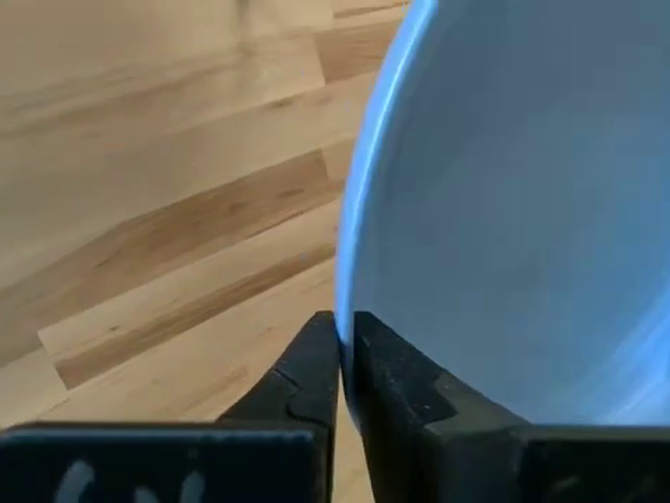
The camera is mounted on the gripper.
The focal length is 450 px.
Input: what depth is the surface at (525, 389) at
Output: Around 160 mm.
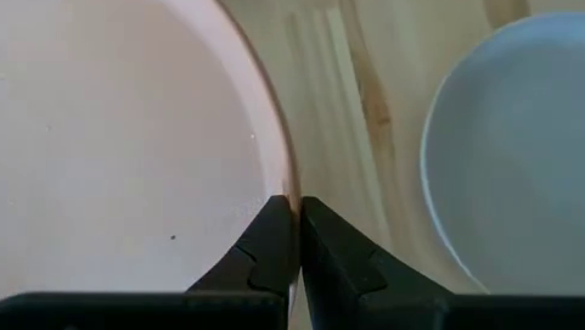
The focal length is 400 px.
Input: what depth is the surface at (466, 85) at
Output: Around 260 mm.
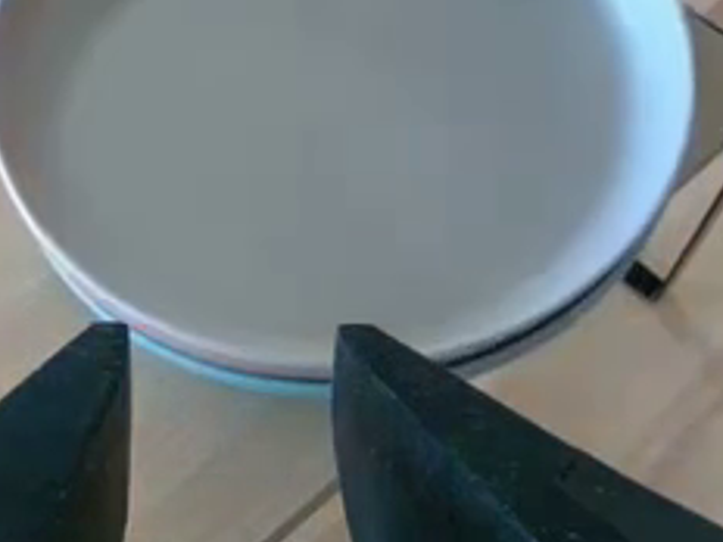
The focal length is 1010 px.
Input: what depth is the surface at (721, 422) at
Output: Around 421 mm.
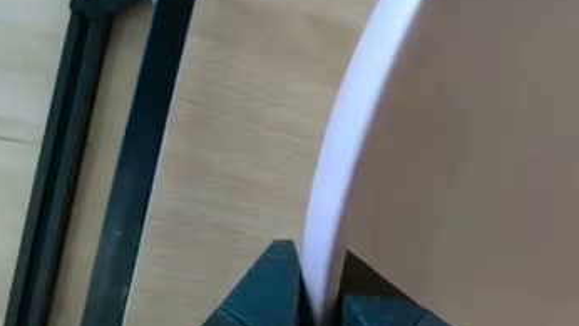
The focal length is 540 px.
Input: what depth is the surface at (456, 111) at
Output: Around 112 mm.
